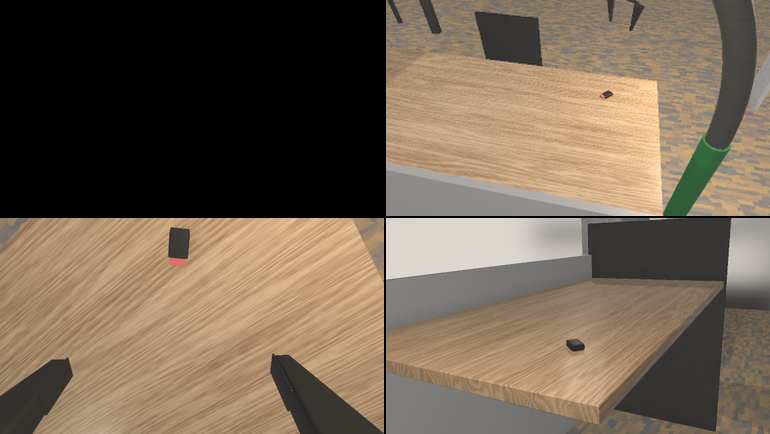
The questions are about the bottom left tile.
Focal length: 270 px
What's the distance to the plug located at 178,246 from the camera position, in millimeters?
373 mm
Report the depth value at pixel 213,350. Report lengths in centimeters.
45.9 cm
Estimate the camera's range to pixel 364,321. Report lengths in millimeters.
426 mm
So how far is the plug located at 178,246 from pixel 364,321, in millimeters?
313 mm
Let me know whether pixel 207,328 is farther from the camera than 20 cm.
yes
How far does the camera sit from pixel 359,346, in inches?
17.5 in
